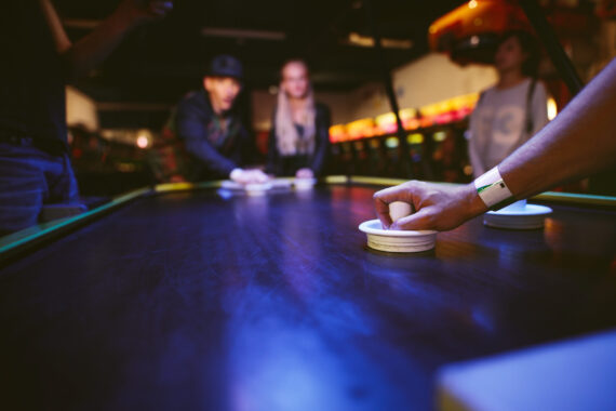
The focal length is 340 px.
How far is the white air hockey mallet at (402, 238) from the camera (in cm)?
58.4
